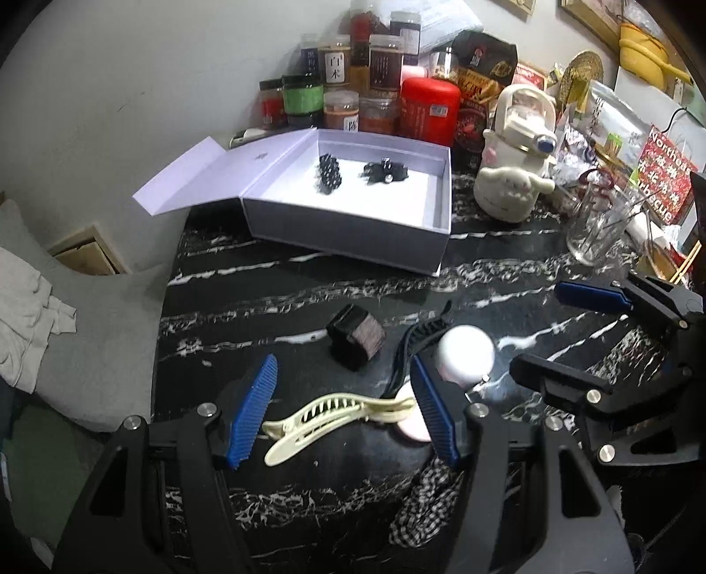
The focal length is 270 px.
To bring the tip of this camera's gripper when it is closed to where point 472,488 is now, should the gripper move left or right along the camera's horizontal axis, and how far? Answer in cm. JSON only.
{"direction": "right", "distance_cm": 3.0}

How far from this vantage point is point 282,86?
40.8 centimetres

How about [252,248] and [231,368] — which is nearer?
[231,368]

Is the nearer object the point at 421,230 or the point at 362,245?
the point at 421,230

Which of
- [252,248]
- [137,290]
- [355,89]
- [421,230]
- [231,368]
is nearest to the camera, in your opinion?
[231,368]

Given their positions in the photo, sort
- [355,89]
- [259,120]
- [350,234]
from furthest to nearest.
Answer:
[259,120], [355,89], [350,234]

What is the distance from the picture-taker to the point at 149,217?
59.2 cm

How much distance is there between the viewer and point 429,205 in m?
0.354

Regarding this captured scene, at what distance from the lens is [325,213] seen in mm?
260

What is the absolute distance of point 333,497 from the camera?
0.498 feet

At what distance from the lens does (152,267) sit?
2.234ft

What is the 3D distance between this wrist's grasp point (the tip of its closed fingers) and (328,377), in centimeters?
9.4

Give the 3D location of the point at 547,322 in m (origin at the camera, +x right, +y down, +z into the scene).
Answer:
(0.227, 0.044, 0.238)

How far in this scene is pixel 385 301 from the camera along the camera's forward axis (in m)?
0.260

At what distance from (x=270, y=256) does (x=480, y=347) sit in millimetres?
233

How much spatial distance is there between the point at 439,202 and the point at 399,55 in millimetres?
267

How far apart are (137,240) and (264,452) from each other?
0.767m

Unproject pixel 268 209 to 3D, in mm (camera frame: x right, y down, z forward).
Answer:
(-82, -80, 280)

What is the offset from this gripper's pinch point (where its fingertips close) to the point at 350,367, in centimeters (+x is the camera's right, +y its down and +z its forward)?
(0.6, 3.5, 8.9)

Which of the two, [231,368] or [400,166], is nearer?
[231,368]

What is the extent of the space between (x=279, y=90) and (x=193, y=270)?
37.8cm

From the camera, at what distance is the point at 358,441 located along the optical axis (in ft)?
0.591

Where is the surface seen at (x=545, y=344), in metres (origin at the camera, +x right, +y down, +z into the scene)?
(0.211, 0.064, 0.223)

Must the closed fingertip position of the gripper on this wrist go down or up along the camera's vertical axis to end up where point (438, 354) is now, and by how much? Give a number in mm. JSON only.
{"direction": "down", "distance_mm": 20}

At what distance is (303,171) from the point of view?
0.400 metres

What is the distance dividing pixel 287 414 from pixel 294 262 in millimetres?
162
